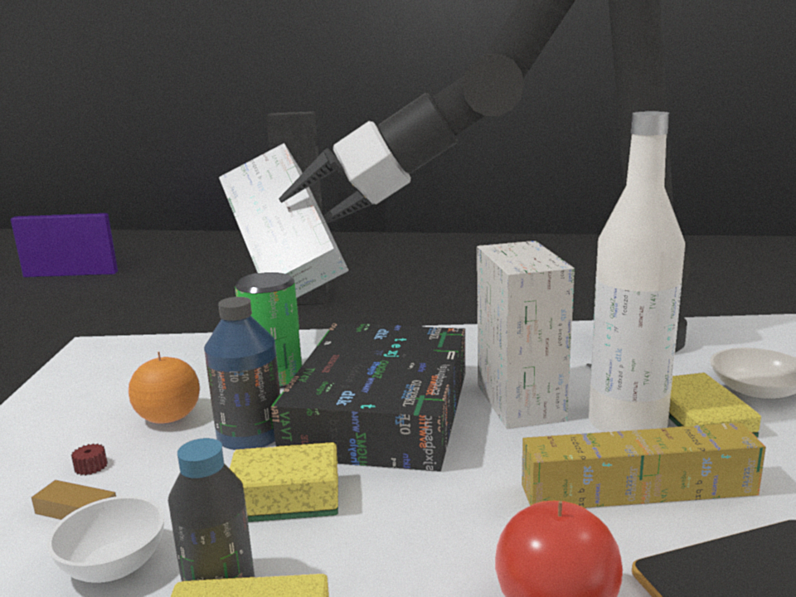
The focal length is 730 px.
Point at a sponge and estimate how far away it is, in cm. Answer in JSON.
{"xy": [288, 481], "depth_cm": 59.4}
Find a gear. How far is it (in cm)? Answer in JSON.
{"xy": [89, 459], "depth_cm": 67.6}
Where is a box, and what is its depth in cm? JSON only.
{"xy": [376, 395], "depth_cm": 68.5}
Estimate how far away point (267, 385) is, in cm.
70.2
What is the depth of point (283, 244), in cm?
87.4
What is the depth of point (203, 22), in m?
3.878
